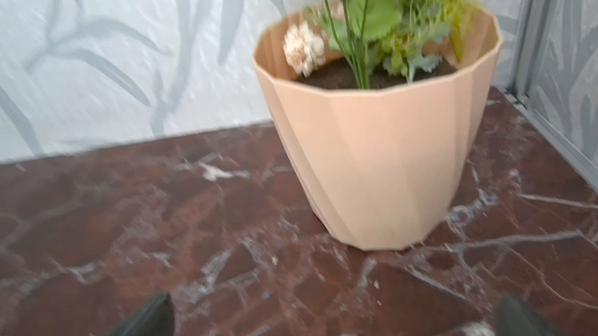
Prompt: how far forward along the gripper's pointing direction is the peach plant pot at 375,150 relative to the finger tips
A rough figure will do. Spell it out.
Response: thirteen centimetres

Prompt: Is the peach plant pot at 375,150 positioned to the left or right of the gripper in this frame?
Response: right

